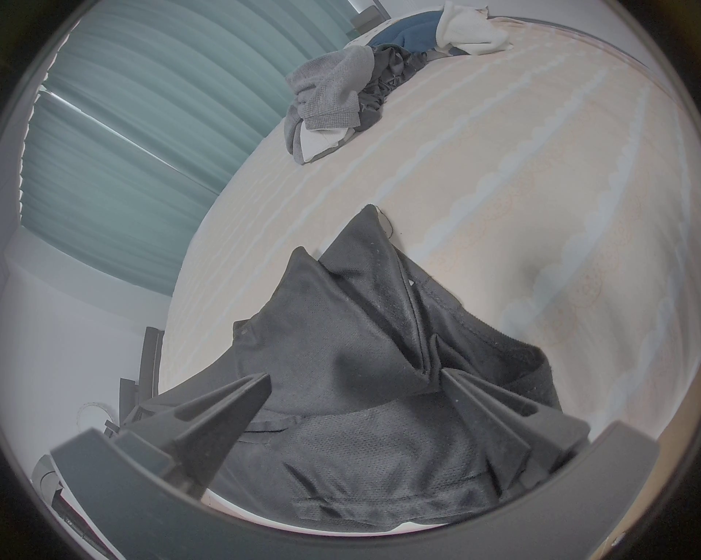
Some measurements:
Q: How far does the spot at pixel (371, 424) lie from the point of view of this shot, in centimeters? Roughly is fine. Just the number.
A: 10
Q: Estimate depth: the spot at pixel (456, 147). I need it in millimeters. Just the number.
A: 140
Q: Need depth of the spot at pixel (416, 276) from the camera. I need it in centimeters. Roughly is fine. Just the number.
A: 12
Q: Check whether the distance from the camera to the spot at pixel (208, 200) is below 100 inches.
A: Yes.
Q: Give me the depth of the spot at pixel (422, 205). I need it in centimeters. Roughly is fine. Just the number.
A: 14
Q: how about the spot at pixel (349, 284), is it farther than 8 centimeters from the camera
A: Yes.
